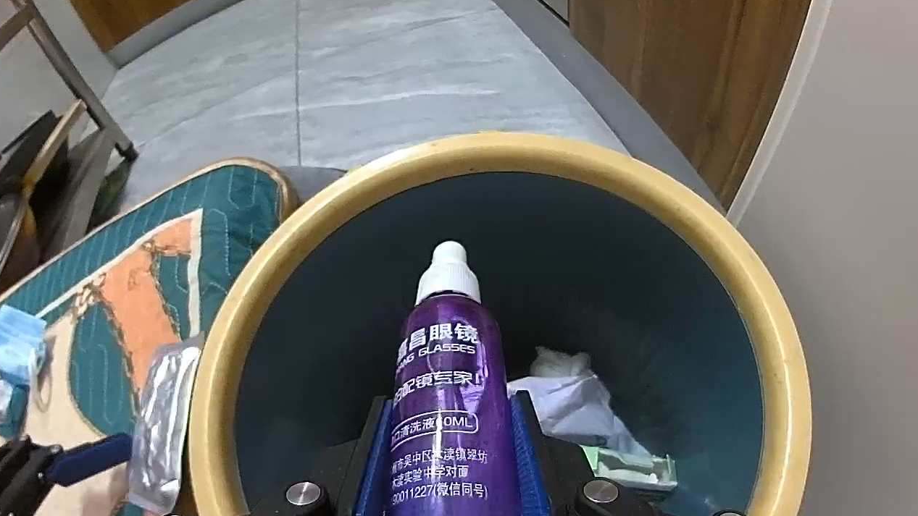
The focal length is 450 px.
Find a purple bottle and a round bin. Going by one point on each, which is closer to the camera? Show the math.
Purple bottle: pixel (455, 509), depth ≈ 8.6 cm
Round bin: pixel (596, 254), depth ≈ 23.5 cm
Depths: 8.6 < 23.5
Answer: purple bottle
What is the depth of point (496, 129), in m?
0.60
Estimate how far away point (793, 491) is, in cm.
11.6
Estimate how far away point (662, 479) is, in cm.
21.1
